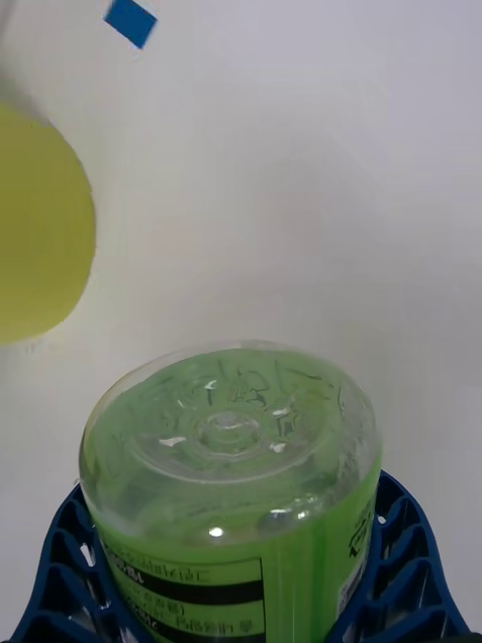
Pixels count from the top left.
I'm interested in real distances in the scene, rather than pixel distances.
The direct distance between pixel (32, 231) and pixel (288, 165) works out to 14.4 cm.
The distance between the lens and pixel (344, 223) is 20.1 cm.
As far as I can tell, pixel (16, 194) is 20.8 cm from the camera.
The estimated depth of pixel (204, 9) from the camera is 22.7 cm.
